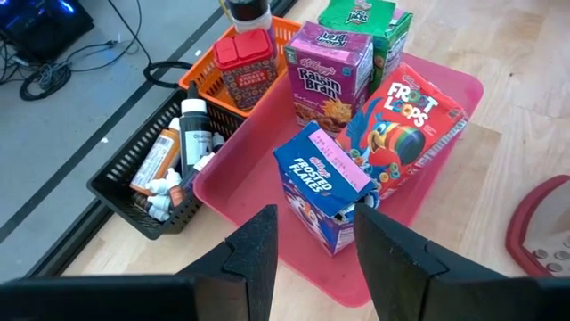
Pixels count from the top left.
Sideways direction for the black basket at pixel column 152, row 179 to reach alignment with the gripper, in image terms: right.
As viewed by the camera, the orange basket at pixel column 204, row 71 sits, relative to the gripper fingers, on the left.
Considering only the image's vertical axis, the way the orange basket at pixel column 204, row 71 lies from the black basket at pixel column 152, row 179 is up.
